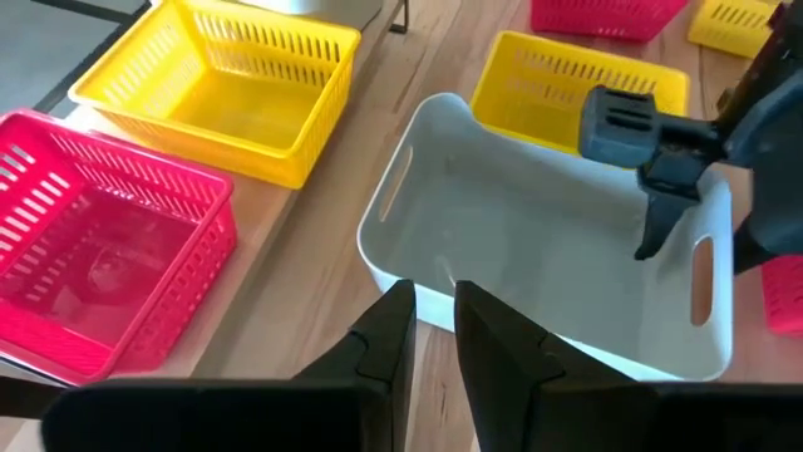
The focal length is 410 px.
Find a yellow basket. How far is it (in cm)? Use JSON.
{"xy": [221, 80], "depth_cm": 37.4}
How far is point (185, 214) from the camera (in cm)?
29.9
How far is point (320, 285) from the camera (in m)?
0.292
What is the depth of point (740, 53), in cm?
40.3
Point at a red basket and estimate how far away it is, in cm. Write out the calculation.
Pixel: (629, 19)
Edge pixels: (531, 20), (669, 20)
Span in pixels = 669 - 531 = 138 px
True span: about 12.9 cm
Distance from the camera = focal length * true span / span in pixels = 410 * 12.9 / 138 = 38.3 cm
